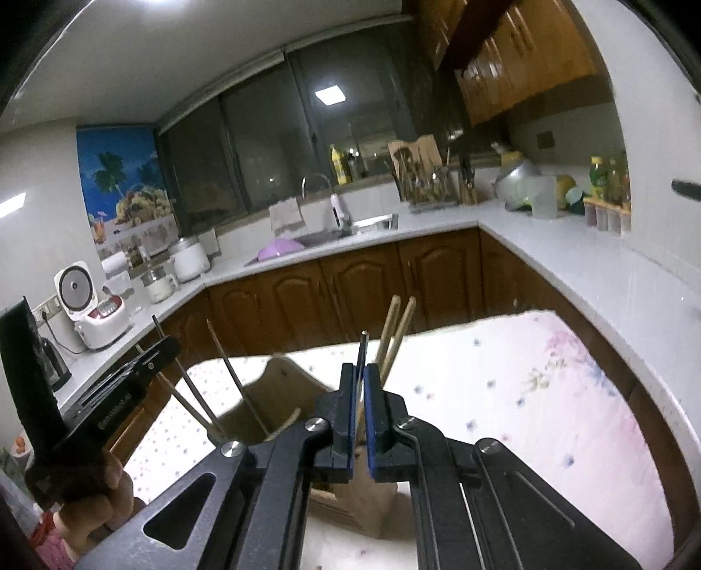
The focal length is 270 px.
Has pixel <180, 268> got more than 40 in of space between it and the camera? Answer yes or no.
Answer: Yes
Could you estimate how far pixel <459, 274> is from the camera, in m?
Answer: The camera sees pixel <459, 274> at a depth of 1.126 m.
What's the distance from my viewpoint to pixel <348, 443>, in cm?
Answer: Pixel <348, 443> has a depth from the camera of 7.2 cm.
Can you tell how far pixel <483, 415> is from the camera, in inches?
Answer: The camera is separated from pixel <483, 415> by 11.5 in.
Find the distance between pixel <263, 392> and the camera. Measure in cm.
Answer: In camera coordinates, pixel <263, 392> has a depth of 22.8 cm.
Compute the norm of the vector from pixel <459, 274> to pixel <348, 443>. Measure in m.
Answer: As the crow flies, pixel <459, 274> to pixel <348, 443> is 1.160 m.
